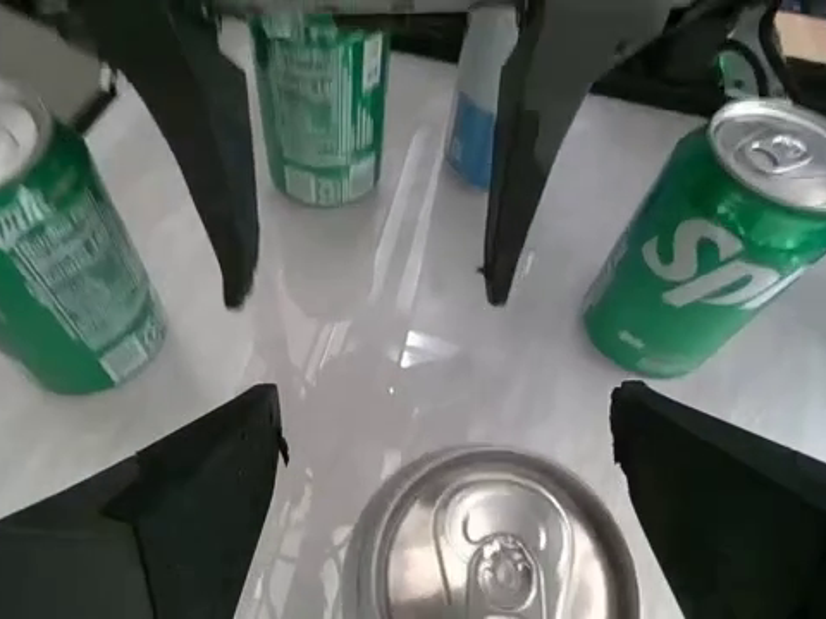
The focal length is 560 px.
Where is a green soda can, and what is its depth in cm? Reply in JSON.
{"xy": [744, 212], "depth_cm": 18.7}
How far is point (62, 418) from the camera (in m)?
0.248
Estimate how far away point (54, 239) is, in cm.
17.7
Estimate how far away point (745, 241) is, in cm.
19.0
